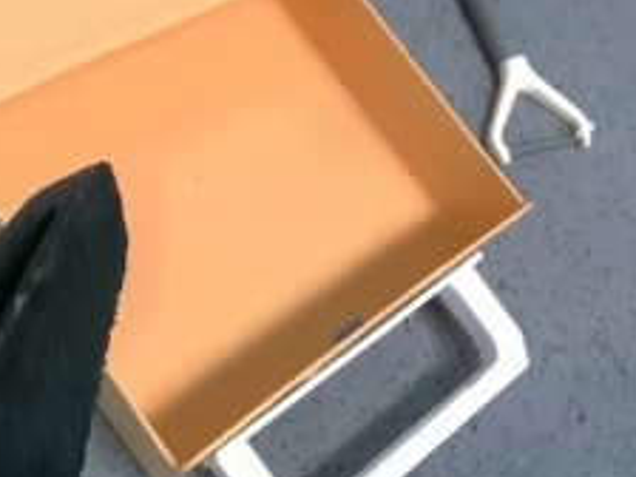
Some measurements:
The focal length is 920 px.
distance camera the spot at (x=603, y=203)
Approximately 50.3cm.
Depth of the tray at (x=268, y=205) from the viewer? Write None for anything that's not in the picture.
Approximately 44.3cm.
